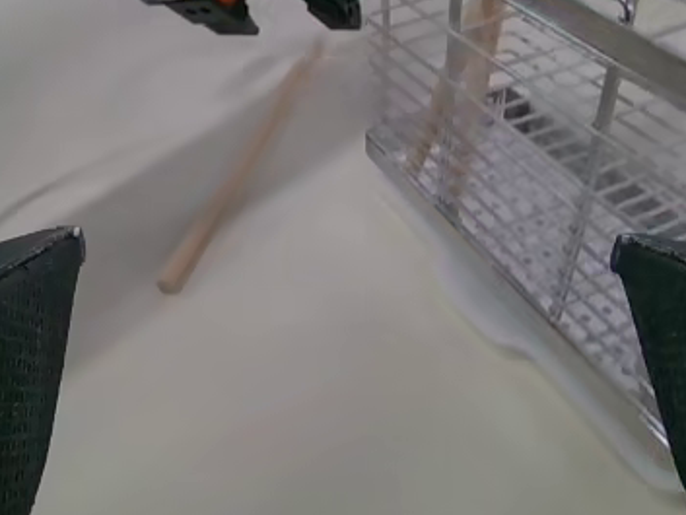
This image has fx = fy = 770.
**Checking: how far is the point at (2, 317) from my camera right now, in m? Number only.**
0.070

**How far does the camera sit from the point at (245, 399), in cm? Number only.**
28.7

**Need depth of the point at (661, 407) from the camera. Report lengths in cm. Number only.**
9.8

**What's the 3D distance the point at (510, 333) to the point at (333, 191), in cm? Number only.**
11.4

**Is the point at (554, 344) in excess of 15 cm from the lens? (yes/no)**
yes

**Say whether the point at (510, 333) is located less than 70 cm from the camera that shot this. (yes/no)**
yes

